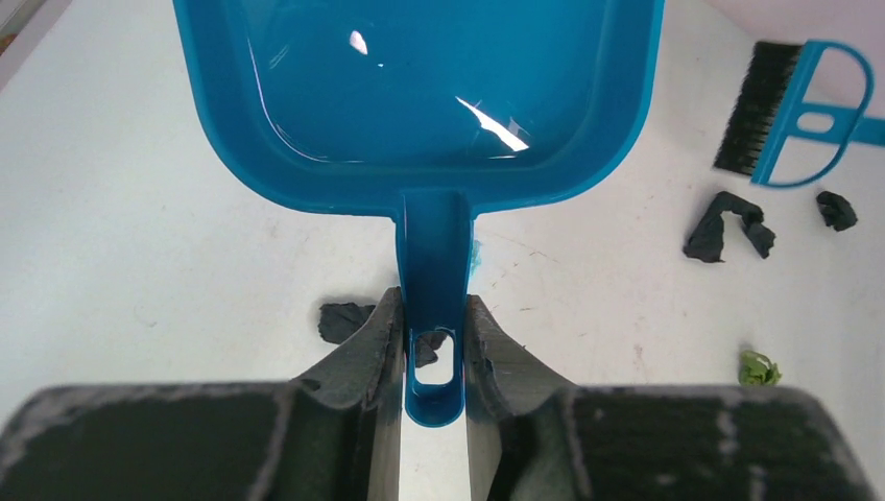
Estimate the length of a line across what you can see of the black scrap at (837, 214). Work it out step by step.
Real span ≈ 5.0 cm
Opposite edges: (826, 191), (845, 229)
Span in pixels = sqrt((845 - 826)^2 + (229 - 191)^2) = 42 px
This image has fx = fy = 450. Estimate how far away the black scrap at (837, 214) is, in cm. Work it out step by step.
Distance from the camera = focal length * real span / span in pixels = 450 * 5.0 / 42 = 53.6 cm
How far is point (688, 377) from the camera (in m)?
0.423
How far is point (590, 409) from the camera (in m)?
0.033
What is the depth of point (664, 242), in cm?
44.0
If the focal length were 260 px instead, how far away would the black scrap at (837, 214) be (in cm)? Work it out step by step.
Distance from the camera = focal length * real span / span in pixels = 260 * 5.0 / 42 = 31.0 cm
